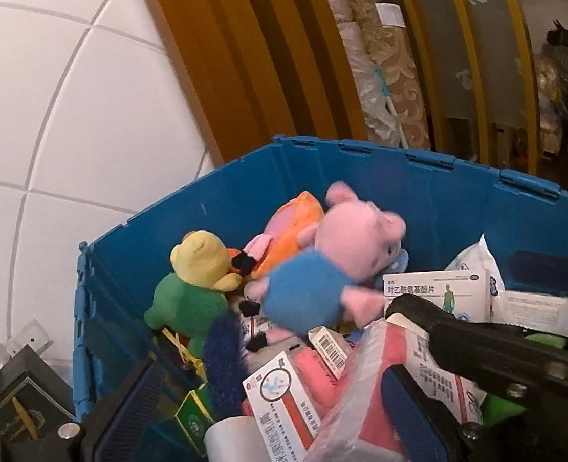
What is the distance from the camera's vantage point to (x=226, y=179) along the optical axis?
54.2 cm

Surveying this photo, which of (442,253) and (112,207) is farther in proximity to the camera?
(112,207)

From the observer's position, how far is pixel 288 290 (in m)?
0.32

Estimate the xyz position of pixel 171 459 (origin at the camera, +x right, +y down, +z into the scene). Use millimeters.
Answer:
(-86, 172, 183)

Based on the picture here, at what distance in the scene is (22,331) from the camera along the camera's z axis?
536mm

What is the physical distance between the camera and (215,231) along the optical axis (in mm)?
550

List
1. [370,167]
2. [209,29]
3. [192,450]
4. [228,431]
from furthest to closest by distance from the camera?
[209,29]
[370,167]
[192,450]
[228,431]

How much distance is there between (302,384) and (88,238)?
658mm

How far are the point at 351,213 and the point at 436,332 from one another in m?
0.24

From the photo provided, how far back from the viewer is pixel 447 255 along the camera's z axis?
0.33 meters

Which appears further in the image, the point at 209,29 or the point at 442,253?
the point at 209,29

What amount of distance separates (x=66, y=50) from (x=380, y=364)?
81.1cm

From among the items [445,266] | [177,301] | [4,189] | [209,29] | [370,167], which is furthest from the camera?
[209,29]

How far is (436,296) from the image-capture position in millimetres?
271

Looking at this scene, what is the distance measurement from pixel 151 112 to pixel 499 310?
76.7 centimetres

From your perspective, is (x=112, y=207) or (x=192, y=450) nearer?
(x=192, y=450)

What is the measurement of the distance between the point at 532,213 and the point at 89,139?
782mm

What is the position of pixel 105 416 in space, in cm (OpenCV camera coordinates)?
(-4.8, 4.8, 6.3)

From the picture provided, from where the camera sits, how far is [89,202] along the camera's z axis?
2.050 ft

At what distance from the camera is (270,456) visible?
0.15 metres

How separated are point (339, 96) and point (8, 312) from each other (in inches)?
40.97

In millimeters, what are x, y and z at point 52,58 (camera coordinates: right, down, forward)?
(-501, -419, 486)

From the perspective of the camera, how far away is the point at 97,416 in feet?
0.20
